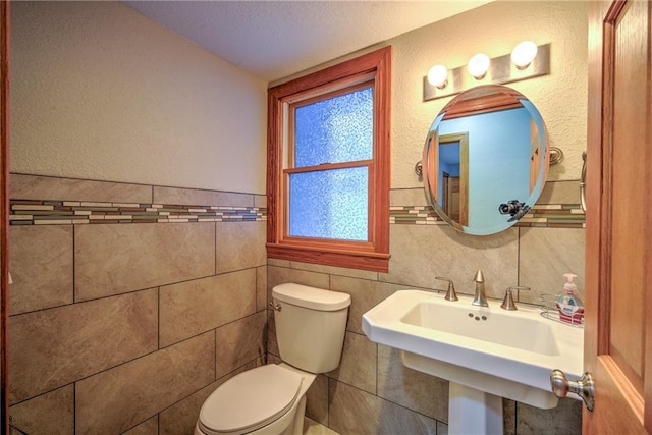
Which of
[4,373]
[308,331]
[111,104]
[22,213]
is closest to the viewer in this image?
[4,373]

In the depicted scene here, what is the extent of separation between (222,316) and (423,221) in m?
1.27

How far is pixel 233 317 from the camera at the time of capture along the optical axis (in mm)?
1678

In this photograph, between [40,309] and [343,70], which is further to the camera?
[343,70]

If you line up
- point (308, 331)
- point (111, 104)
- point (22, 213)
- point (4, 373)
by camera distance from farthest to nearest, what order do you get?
point (308, 331) > point (111, 104) > point (22, 213) > point (4, 373)

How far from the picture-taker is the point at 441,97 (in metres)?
1.28

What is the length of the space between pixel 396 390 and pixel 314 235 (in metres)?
0.98

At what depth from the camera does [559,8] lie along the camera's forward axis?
1.05 m

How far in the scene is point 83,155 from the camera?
1108 mm

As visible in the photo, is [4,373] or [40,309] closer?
[4,373]

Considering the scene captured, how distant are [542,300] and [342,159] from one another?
1.20 metres

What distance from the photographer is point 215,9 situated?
1232 millimetres

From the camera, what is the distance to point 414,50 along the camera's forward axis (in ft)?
4.46

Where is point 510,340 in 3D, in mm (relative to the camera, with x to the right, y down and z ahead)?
(721, 480, 1056)

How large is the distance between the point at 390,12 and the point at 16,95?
151 cm

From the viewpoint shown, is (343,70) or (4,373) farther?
(343,70)

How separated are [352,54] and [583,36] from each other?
100cm

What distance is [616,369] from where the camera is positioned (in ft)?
1.52

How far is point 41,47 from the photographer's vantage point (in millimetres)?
1012

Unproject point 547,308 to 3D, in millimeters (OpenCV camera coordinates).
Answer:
(873, 357, 1067)

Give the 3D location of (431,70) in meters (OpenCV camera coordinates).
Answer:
(0.49, -0.68, 1.26)

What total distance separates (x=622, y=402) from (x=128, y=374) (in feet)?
5.38

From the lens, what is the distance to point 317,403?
5.44 ft
